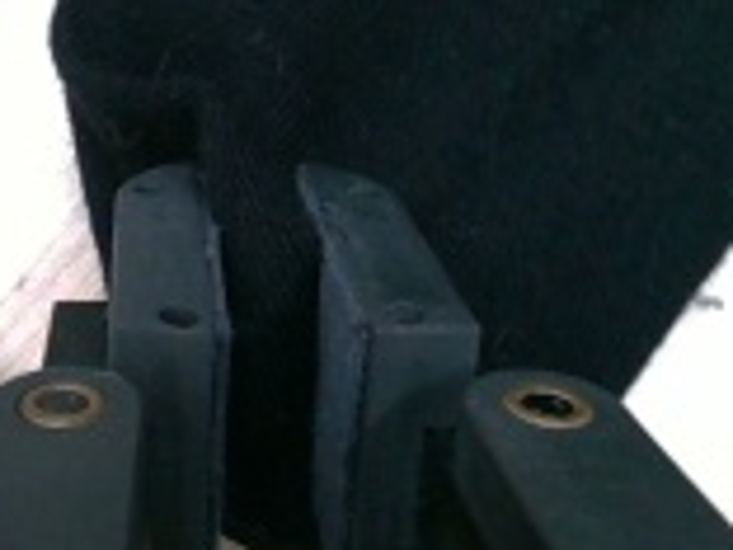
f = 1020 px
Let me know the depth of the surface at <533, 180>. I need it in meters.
0.104
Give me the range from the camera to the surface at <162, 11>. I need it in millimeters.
97
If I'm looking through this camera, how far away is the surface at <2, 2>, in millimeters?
116
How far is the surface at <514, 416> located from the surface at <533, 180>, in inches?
1.4
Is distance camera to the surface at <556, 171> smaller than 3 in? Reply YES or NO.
NO
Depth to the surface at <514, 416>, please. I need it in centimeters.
7.4
